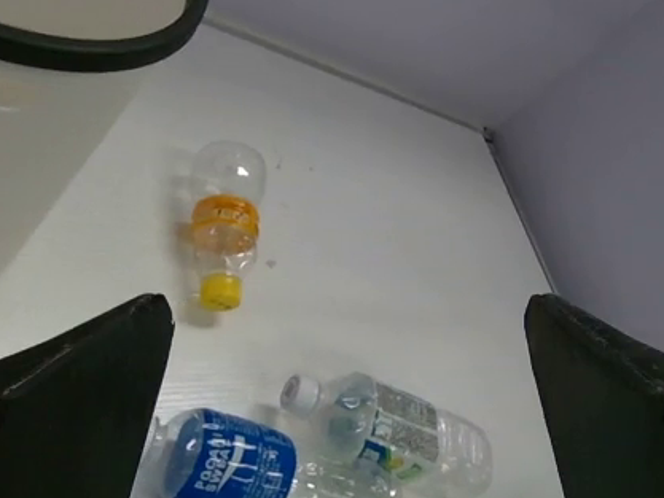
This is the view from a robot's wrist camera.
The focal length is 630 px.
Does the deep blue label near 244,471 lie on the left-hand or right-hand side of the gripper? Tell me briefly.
Going by the photo, left.
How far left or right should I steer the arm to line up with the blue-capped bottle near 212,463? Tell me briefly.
Close to 91 mm left.
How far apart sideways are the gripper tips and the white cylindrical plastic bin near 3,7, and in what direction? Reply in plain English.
187 mm left to line up with the white cylindrical plastic bin near 3,7.
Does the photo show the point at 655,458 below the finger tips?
Yes.
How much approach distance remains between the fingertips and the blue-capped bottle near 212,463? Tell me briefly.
About 50 mm.
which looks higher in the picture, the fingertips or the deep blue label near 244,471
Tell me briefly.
In the picture, the fingertips appear higher than the deep blue label near 244,471.
